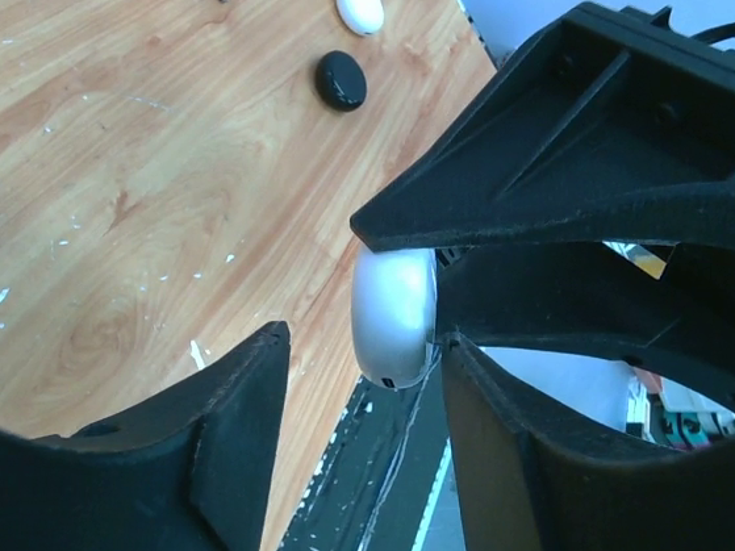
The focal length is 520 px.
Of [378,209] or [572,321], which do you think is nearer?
[378,209]

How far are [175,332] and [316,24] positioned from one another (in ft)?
0.930

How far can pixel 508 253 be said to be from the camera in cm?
18.2

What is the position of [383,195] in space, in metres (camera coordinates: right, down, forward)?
(0.004, -0.021, 0.136)

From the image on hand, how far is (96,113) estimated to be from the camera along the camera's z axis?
27.8 centimetres

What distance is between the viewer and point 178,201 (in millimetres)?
306

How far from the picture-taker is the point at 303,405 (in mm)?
349

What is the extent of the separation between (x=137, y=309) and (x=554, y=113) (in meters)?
0.233

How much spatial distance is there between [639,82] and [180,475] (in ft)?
0.432

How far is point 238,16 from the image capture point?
364 millimetres

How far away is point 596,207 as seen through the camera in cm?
11.4

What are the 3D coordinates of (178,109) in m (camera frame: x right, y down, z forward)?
(-0.118, -0.103, 0.315)

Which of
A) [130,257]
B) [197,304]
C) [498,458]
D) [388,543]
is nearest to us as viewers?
[498,458]

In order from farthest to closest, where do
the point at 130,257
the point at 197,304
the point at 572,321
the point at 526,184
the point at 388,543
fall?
the point at 388,543 > the point at 197,304 > the point at 130,257 > the point at 572,321 > the point at 526,184

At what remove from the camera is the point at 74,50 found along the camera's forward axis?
27.5 cm

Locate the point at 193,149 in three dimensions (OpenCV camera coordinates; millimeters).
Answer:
(-109, -79, 320)

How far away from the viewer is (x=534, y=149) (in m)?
0.133

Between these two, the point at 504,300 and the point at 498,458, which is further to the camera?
the point at 504,300

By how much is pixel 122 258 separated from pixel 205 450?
0.233 metres

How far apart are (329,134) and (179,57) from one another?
0.130 meters

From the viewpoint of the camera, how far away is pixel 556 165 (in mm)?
128

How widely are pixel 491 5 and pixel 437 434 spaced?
58.5 cm

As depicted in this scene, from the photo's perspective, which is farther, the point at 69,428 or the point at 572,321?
the point at 69,428
